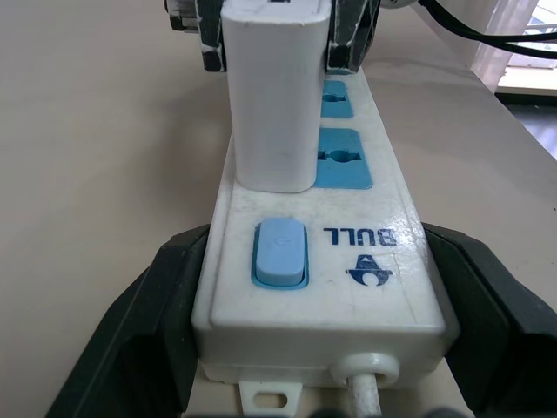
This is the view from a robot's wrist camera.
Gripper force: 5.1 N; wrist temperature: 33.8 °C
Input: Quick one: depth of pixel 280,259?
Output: 7.7 centimetres
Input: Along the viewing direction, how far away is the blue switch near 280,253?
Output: 7.8 centimetres
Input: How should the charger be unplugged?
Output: Grip its body and pull straight out.
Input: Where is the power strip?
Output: The power strip is between the two black gripper fingers, over the pale surface.
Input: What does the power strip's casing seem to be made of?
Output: It seems to be made of hard plastic.
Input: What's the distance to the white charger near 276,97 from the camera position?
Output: 7.6 centimetres
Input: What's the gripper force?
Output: 5.1 N
